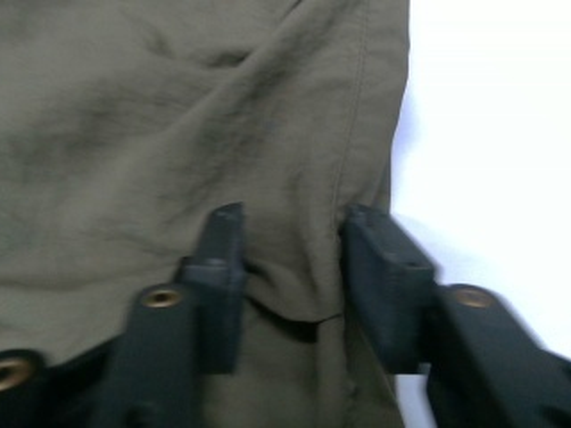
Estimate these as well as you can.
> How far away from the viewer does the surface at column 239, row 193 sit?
4.8 inches
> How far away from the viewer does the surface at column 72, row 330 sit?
3.9 inches
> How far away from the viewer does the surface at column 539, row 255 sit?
4.8 inches
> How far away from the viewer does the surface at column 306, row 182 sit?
4.4 inches
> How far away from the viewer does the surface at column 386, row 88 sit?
4.6 inches
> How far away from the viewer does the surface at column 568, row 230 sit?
4.9 inches
